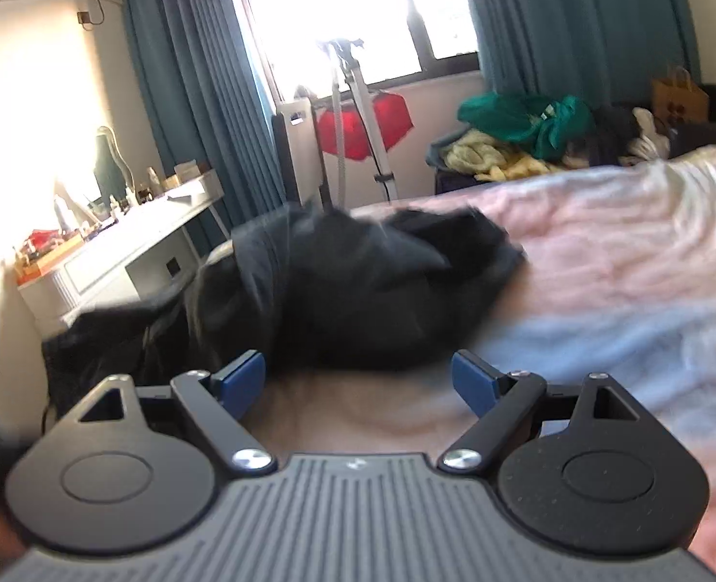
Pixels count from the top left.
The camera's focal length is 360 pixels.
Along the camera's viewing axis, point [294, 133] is 1.12 metres out.
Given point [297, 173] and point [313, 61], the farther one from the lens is point [313, 61].
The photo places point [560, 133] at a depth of 1.11 metres.
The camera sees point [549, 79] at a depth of 1.34 metres.
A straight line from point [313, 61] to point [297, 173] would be 1.10 metres long.
